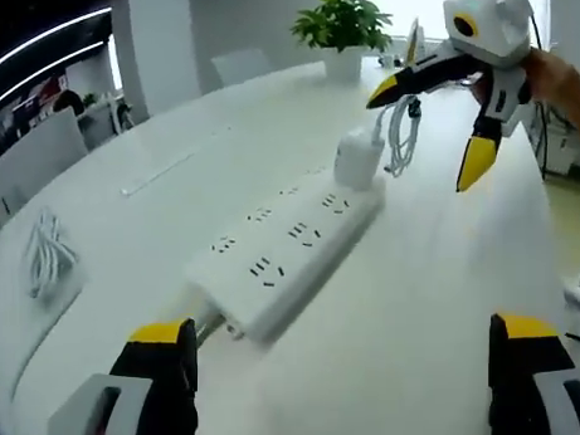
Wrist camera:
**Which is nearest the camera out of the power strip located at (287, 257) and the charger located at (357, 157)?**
power strip

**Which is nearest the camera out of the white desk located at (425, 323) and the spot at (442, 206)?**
white desk located at (425, 323)

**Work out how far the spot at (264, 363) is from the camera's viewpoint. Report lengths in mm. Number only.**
162

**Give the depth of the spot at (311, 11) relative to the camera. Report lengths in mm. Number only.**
731

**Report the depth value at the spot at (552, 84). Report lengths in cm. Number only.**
13.1

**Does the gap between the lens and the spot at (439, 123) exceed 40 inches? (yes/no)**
No

